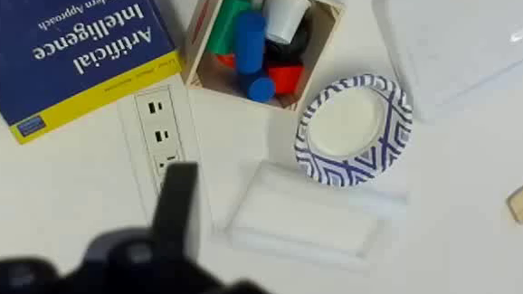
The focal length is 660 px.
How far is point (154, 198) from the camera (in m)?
0.798
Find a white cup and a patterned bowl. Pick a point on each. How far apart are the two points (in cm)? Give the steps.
White cup: at (285, 5), depth ~ 65.1 cm
Patterned bowl: at (353, 130), depth ~ 82.7 cm
Difference in the image plane ~ 15.8 cm
Depth difference = 82.7 - 65.1 = 17.6 cm
Total distance = sqrt(difference in the image plane**2 + depth difference**2) = sqrt(15.8**2 + 17.6**2) = 23.7 cm
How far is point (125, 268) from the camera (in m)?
0.111
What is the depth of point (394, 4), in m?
0.756
